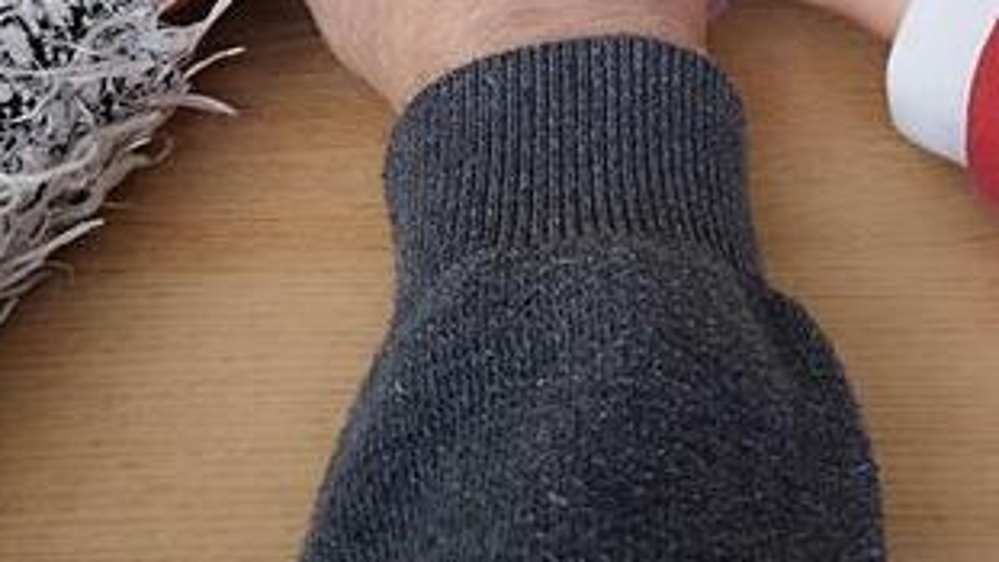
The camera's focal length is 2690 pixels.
Okay, and how long is the textured knit cuff at (570, 155)? Tell me briefly.
Somewhere around 74 mm.
Distance of the textured knit cuff at (570, 155) from the lens? Tell me briefly.
548 mm or so.
